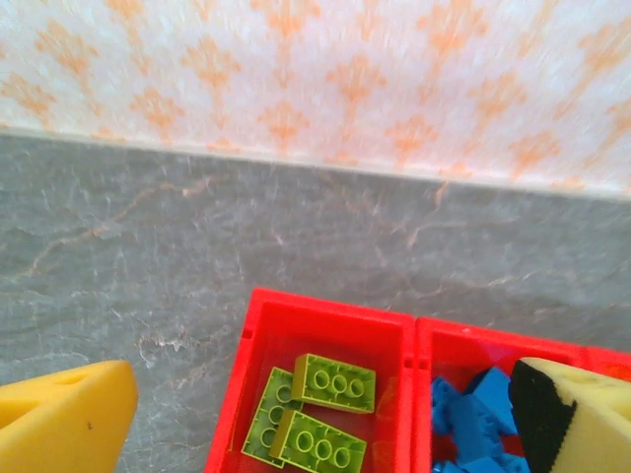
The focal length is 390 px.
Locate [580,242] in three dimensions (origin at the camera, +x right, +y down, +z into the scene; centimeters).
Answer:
(29.4, 0.6, 41.8)

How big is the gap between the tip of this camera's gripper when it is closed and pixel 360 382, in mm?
226

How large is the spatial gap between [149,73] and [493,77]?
0.337 meters

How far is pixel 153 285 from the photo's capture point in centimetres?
36.1

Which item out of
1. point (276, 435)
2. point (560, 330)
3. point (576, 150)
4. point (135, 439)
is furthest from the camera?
point (576, 150)

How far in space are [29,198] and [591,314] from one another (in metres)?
0.581

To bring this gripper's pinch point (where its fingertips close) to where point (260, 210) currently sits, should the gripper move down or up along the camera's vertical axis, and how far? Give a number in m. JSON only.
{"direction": "up", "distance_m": 0.063}

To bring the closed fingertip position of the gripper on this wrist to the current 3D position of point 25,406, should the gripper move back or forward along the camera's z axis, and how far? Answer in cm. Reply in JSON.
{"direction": "back", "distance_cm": 2.2}

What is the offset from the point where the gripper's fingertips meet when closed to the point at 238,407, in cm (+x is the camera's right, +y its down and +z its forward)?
(-4.7, 7.2, 15.0)

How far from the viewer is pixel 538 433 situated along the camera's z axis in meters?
0.081

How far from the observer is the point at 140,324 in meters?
0.341

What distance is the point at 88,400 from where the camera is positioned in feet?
0.261

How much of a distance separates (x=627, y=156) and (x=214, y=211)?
462 millimetres

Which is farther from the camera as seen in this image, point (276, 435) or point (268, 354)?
point (268, 354)

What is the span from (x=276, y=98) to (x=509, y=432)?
1.191 ft

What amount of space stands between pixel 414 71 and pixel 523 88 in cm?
10.8

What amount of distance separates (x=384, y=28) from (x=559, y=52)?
0.521 feet

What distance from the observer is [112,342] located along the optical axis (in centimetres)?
33.2

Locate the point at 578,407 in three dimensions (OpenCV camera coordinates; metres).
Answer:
(0.048, 0.030, 0.069)

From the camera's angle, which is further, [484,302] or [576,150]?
[576,150]

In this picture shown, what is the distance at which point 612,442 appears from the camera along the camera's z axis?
0.201 ft

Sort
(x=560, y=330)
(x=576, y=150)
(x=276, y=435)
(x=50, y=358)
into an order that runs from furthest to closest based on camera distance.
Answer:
(x=576, y=150) → (x=560, y=330) → (x=50, y=358) → (x=276, y=435)

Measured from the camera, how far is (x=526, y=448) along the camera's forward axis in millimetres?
86

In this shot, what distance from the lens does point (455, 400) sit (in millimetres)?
294

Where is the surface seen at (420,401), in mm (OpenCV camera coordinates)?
(70, 105, 247)

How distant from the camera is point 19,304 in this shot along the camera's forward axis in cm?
34.3

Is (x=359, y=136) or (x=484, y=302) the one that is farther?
(x=359, y=136)
